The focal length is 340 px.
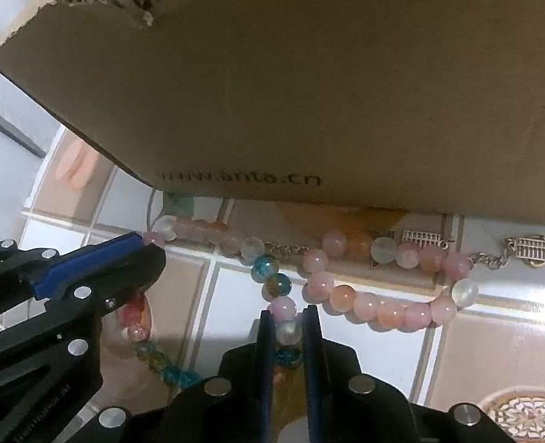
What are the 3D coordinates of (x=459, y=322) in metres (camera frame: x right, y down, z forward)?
(0.064, 0.034, 0.102)

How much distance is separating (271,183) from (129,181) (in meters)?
0.10

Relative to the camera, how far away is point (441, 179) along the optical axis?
0.321 feet

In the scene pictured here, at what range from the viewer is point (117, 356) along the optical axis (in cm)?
14.5

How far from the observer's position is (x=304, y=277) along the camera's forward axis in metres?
0.13

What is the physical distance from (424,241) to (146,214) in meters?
0.13

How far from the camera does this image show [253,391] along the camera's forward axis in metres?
0.08

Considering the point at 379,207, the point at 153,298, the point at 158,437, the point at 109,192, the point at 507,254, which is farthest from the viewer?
the point at 109,192

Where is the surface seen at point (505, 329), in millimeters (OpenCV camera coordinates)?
(80, 37, 94)

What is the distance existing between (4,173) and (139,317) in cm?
124.0

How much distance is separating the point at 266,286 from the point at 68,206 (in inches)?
6.21

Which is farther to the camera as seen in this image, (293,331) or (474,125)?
(293,331)

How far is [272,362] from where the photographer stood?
9.3 cm

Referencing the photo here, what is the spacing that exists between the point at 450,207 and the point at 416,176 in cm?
2.3

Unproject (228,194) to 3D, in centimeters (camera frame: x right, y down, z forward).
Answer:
(-2.0, -1.2, 15.3)

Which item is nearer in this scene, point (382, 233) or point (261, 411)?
point (261, 411)

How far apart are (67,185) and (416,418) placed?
0.808 ft

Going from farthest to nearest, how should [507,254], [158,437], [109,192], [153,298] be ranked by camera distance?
1. [109,192]
2. [153,298]
3. [507,254]
4. [158,437]

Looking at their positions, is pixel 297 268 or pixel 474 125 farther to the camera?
pixel 297 268

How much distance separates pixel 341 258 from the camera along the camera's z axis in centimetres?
12.7

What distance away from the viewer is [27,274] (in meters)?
0.12

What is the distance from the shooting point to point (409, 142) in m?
0.09

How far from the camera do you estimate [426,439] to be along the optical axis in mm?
60
